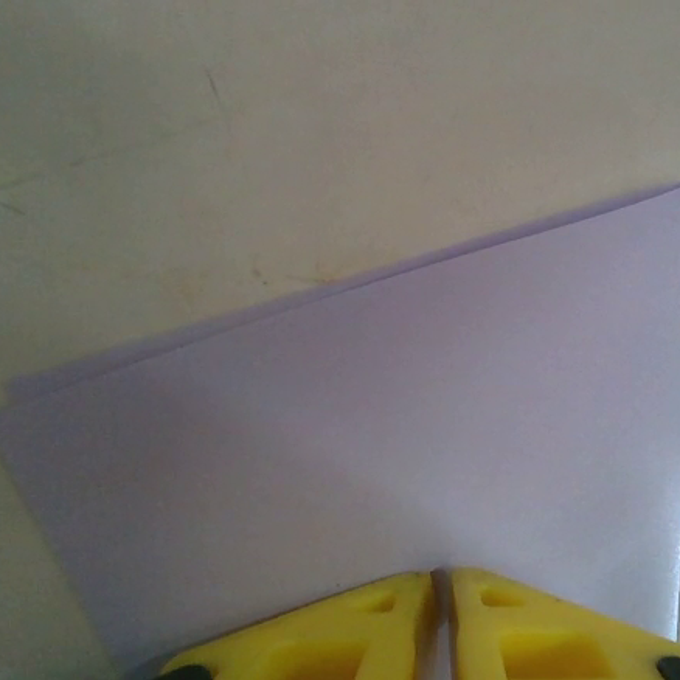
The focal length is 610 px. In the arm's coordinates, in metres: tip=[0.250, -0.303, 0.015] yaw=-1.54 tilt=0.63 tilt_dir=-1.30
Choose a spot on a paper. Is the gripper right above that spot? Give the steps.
Paper: at (477, 407)
Where the gripper would land: (430, 598)
Offset right in the picture ≈ 0.008 m
Offset up in the picture ≈ 0.030 m
Picture right, in the arm's axes = (cos(yaw), sin(yaw)) = (cos(-1.54), sin(-1.54)) = (0.031, -1.000)
Picture up, in the arm's axes = (-sin(yaw), cos(yaw)) = (1.000, 0.031)
Move = offset right × picture right + offset up × picture up = 0.008 × (0.031, -1.000) + 0.030 × (1.000, 0.031) = (0.030, -0.007) m
Target = tip + move = (0.250, -0.303) + (0.030, -0.007) = (0.280, -0.310) m
Distance to move = √(0.030² + (-0.007)²) = 0.031 m
Lined up (within 0.02 m)? 0.031 ≥ 0.02, so no
